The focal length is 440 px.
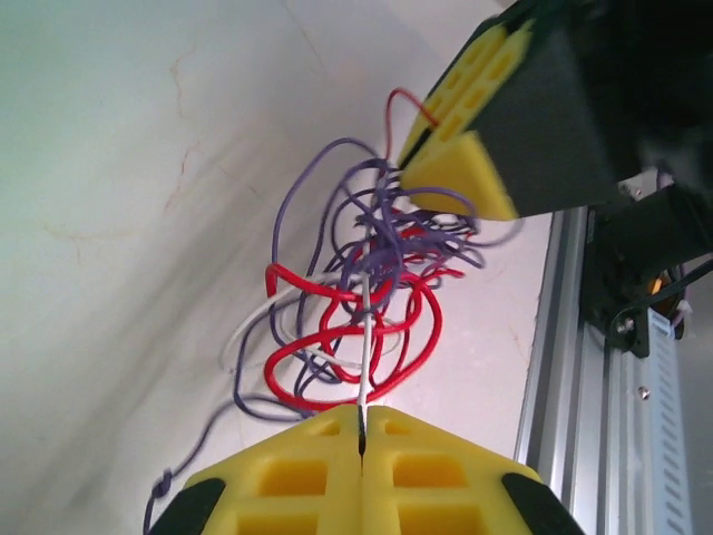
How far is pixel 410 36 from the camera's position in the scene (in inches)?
14.36

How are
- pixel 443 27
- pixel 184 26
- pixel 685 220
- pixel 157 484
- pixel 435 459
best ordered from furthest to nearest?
pixel 443 27 > pixel 685 220 > pixel 184 26 > pixel 157 484 > pixel 435 459

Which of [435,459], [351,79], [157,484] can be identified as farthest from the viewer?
[351,79]

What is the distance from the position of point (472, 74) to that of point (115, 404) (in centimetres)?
17.0

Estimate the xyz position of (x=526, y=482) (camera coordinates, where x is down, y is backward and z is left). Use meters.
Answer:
(0.031, -0.062, -0.024)

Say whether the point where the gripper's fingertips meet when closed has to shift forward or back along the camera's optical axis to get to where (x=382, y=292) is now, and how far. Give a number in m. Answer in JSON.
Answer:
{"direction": "forward", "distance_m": 0.040}

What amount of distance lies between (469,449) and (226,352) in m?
0.130

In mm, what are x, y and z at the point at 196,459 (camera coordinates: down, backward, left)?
(70, -158, 58)

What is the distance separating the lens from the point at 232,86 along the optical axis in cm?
24.0

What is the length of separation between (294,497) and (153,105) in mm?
206

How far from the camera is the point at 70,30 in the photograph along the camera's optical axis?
0.202 m

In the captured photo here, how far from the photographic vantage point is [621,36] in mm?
123

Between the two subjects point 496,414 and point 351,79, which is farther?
point 351,79

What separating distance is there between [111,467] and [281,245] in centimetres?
11.3

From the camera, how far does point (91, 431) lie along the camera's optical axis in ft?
0.476

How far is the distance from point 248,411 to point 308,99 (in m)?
0.185

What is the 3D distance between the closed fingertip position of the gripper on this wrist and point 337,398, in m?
0.107

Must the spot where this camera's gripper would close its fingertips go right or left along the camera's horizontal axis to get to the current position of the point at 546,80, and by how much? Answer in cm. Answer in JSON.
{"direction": "right", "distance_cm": 5.2}

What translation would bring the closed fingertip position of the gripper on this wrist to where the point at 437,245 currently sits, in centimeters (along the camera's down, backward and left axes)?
(-4.2, -6.5, -2.7)

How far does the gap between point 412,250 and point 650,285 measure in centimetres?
31.6

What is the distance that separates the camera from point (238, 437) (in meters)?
0.168

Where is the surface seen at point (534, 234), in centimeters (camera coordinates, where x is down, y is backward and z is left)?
(-2.5, -33.7, -13.6)

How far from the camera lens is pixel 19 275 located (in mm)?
152

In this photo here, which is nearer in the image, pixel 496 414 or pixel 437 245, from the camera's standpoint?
pixel 437 245

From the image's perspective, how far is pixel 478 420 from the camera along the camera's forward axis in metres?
0.233

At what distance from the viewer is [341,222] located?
0.240 meters
